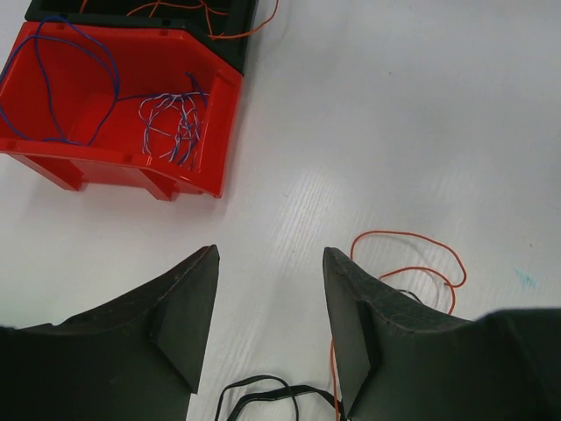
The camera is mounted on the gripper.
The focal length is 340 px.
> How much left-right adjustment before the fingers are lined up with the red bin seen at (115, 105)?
Left: 0.162 metres
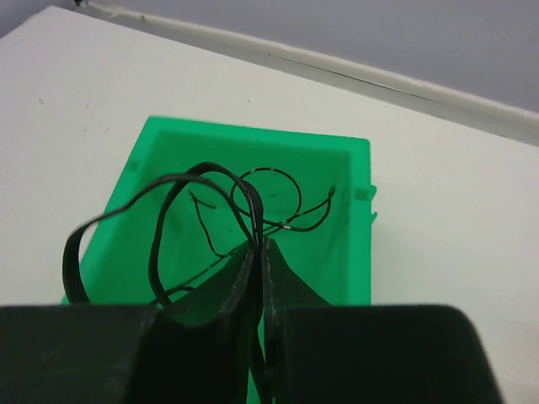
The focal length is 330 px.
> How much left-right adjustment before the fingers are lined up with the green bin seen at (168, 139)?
Left: 0.049 metres
